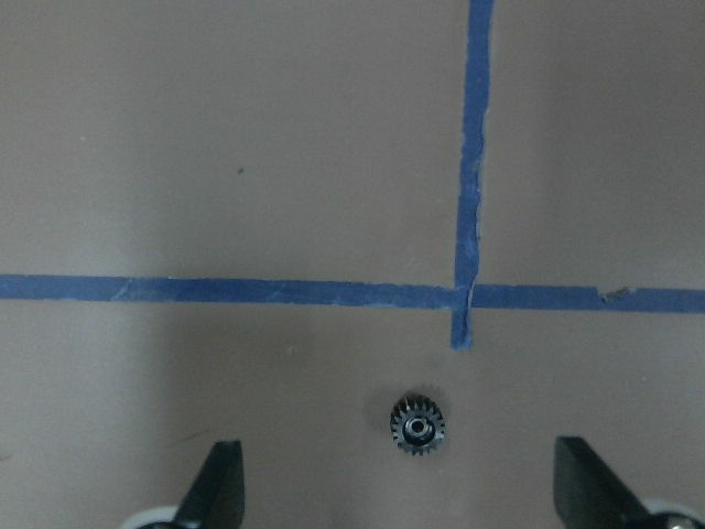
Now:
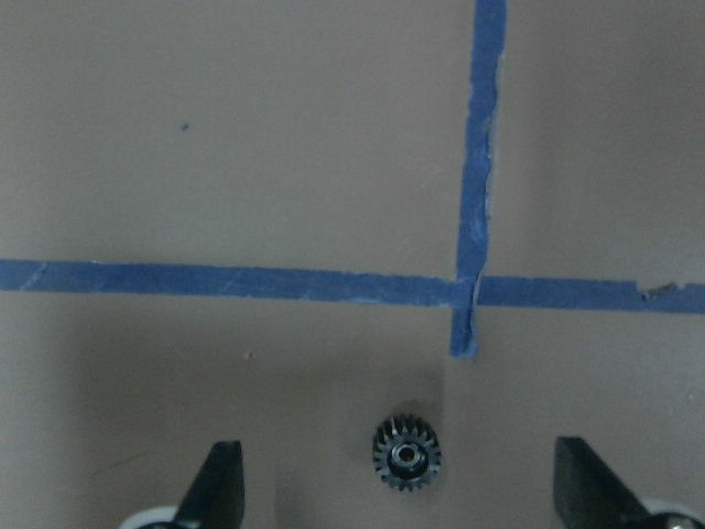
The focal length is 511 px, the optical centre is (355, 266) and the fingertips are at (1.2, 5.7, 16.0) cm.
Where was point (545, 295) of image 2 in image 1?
[525, 299]
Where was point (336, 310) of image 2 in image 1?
[360, 313]
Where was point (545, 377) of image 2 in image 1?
[527, 364]
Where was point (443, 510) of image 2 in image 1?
[448, 472]
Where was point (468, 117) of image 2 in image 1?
[461, 159]
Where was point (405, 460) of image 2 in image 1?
[417, 431]
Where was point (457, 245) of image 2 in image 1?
[455, 260]
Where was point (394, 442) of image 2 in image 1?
[408, 416]
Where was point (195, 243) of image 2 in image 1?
[248, 261]
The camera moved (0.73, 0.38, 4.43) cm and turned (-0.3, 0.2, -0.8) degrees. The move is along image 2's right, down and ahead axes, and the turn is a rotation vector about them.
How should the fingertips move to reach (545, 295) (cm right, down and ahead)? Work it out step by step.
In image 1: (525, 299)
Lens distortion: small
Without the rotation = (525, 299) rotated by (0.3, -0.2, 0.8) degrees = (523, 299)
Shift in x = 523 − 545 = -22 px
Pixels from centre = 523 − 355 = 168 px
Depth = (focal length × move right − pixels from centre × move ahead) ÷ shift = (511 × 0.73 − 168 × 4.43) ÷ (-22) = (373.03 − 744.24) ÷ (-22) = -371.21 ÷ (-22) = 16.9 cm
Right of the camera = (x − centre x) × depth ÷ focal length = (545 − 355) × 16.9 ÷ 511 = 6.3 cm
Down from the camera = (y − centre y) × depth ÷ focal length = (295 − 266) × 16.9 ÷ 511 = 1.0 cm
From the fingertips = (right, down, depth) − fingertips = (6.3, 1.0, 16.9) − (1.2, 5.7, 16.0) = (5.1, -4.7, 0.9) cm
Is that point where the fingertips would close? no
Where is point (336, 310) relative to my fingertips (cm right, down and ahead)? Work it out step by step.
In image 1: (360, 313)
Lens distortion: small
Without the rotation = (360, 313) rotated by (0.3, -0.2, 0.8) degrees = (358, 310)
Shift in x = 358 − 336 = 22 px
Pixels from centre = 358 − 355 = 3 px
Depth = (focal length × move right − pixels from centre × move ahead) ÷ shift = (511 × 0.73 − 3 × 4.43) ÷ 22 = (373.03 − 13.29) ÷ 22 = 359.74 ÷ 22 = 16.4 cm
Right of the camera = (x − centre x) × depth ÷ focal length = (336 − 355) × 16.4 ÷ 511 = -0.6 cm
Down from the camera = (y − centre y) × depth ÷ focal length = (310 − 266) × 16.4 ÷ 511 = 1.4 cm
From the fingertips = (right, down, depth) − fingertips = (-0.6, 1.4, 16.4) − (1.2, 5.7, 16.0) = (-1.8, -4.3, 0.4) cm
Is that point where the fingertips would close? no
